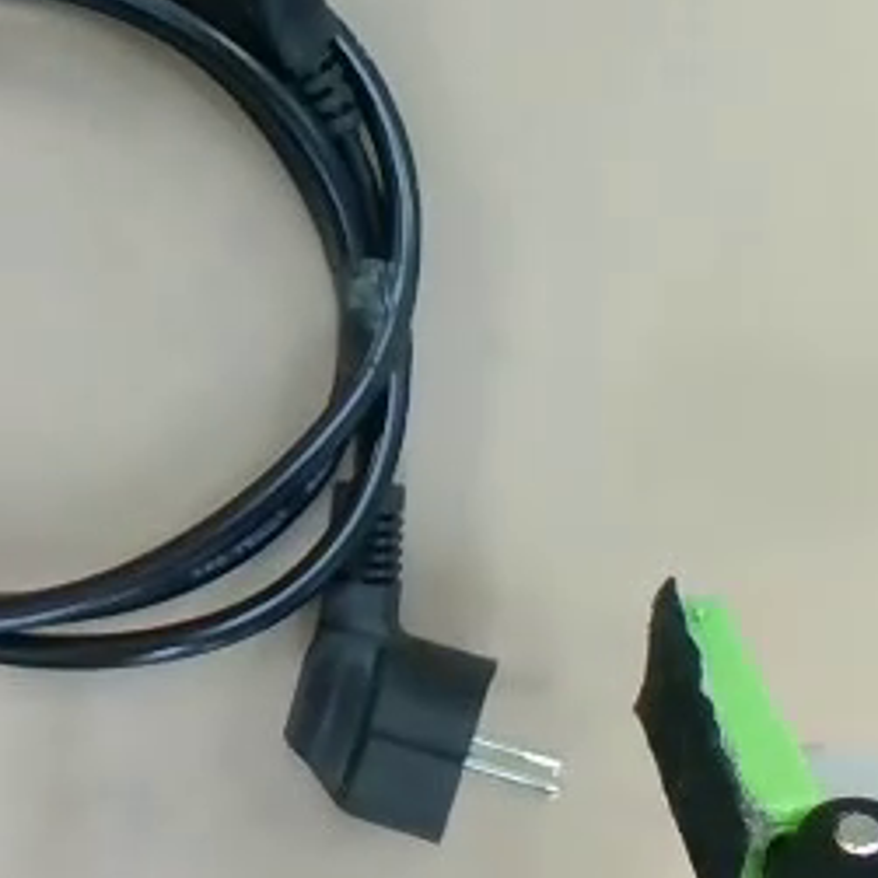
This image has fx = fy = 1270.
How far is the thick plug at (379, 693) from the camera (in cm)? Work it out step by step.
Real size ≈ 3.6 cm
Edge pixels: (291, 745), (457, 649)
Size in the image = √((457 − 291)² + (745 − 649)²) = 192 px
Distance = focal length × real size ÷ size in the image = 1270 × 3.6 ÷ 192 = 23.8 cm
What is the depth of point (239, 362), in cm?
24.2
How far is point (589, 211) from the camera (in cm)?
24.5
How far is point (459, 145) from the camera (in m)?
0.242
